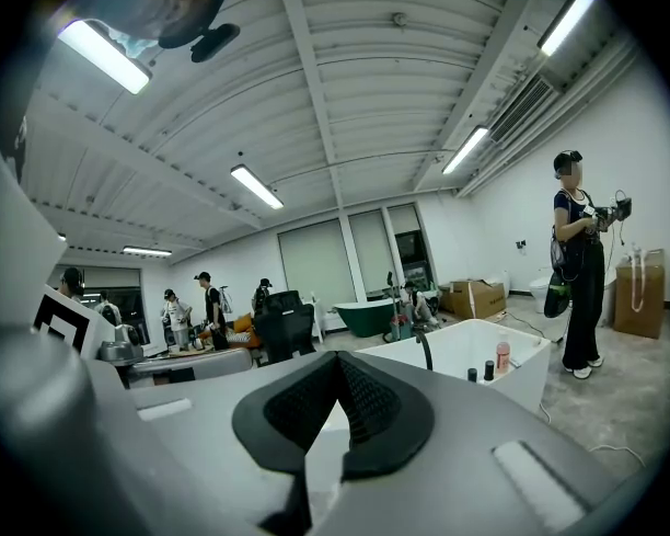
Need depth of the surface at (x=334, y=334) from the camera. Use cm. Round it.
334 cm.
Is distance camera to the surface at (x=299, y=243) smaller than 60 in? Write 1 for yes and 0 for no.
0
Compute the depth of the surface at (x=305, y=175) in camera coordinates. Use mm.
2378 mm.
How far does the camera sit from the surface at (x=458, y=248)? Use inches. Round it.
124 in.
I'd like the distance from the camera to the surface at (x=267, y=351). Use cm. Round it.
118 cm.
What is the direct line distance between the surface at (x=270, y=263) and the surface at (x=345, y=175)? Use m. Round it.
2.44 m.
